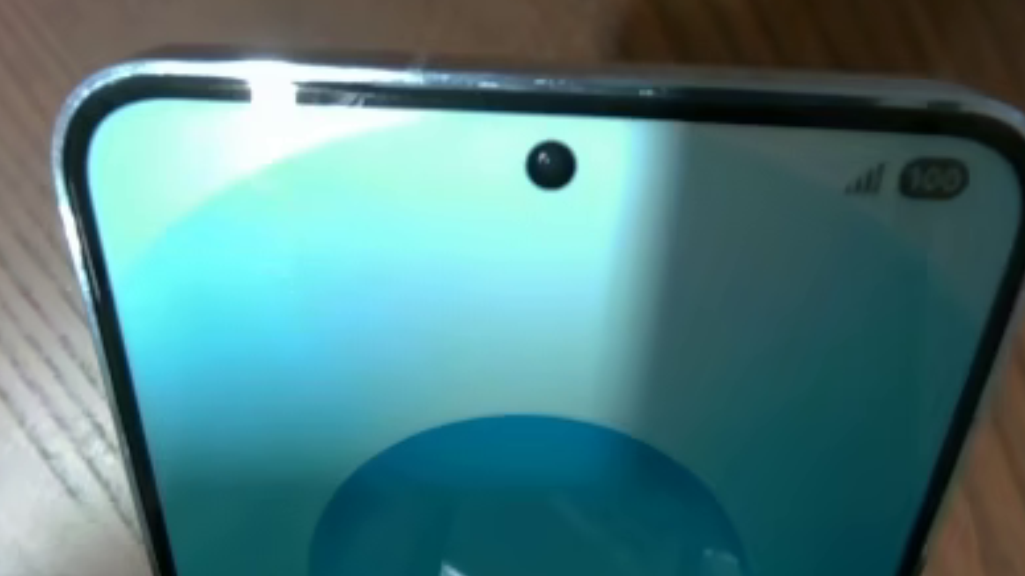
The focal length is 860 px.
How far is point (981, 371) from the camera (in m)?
0.069
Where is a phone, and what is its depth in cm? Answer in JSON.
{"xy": [553, 331], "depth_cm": 6.9}
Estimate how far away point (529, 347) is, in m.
0.070
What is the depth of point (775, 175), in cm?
6.2
